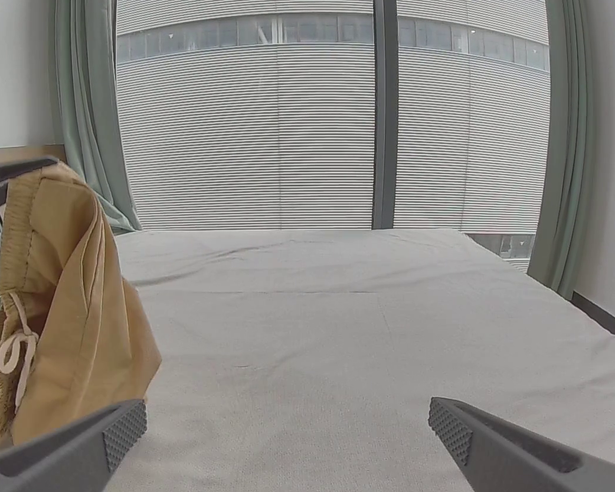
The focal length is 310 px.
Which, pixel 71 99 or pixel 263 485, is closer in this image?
pixel 263 485

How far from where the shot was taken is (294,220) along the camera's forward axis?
61.10 inches

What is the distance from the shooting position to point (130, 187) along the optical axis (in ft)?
4.543

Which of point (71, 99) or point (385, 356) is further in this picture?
point (71, 99)

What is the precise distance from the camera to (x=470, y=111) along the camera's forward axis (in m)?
1.355

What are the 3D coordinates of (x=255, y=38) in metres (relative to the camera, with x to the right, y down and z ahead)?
(-0.236, -1.006, 1.292)

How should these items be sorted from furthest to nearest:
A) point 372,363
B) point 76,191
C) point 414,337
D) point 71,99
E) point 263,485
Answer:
point 71,99, point 414,337, point 372,363, point 263,485, point 76,191

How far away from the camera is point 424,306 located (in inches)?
28.33

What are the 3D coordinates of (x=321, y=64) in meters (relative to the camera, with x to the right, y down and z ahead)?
(0.080, -0.884, 1.359)

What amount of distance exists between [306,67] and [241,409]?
1.457m

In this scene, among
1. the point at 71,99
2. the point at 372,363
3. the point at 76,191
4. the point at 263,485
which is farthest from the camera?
the point at 71,99

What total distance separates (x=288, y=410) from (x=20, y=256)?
38.8 centimetres

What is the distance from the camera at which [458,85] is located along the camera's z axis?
132.2cm

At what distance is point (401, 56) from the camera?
1287 mm

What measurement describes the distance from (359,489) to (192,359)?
36.4 centimetres

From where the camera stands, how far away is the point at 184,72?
1.304m

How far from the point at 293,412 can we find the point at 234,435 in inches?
3.61

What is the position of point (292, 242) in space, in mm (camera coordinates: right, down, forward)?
(-61, -14, 1248)

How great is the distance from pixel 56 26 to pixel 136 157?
32.96 inches

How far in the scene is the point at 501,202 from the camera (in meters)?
1.479

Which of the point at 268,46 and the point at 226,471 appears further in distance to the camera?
the point at 268,46

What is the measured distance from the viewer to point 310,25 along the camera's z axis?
1299mm

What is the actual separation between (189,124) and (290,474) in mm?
1483
